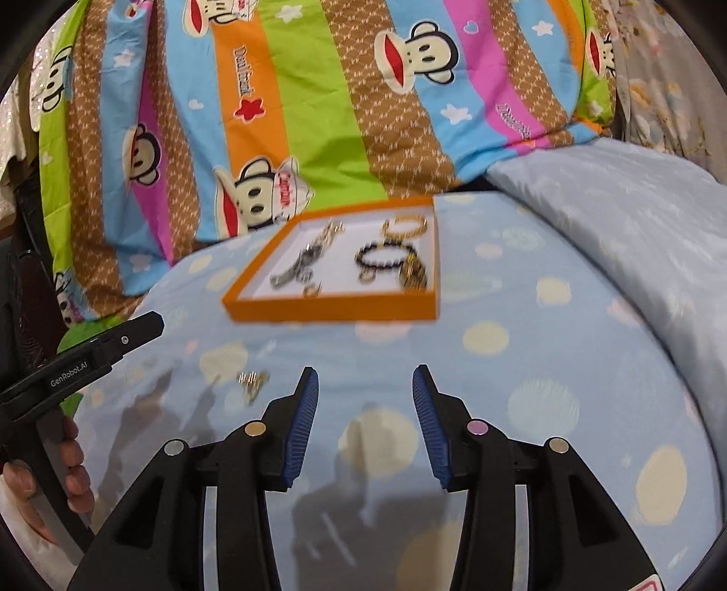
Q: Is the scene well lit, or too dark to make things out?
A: Well lit
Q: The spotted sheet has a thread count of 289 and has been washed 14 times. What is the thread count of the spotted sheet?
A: 289
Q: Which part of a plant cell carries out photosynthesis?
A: The chloroplast
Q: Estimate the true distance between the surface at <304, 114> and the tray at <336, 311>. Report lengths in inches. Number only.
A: 18.6
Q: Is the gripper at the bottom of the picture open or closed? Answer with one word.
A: Open
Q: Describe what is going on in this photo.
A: A gripper's two fingers reach over a pale blue spotted sheet, with a small piece of jewelry lying in front of them. Beyond it is an orange-rimmed tray holding bracelets and other jewelry, with a striped cartoon-monkey fabric behind. At the left, a hand holds another black device.
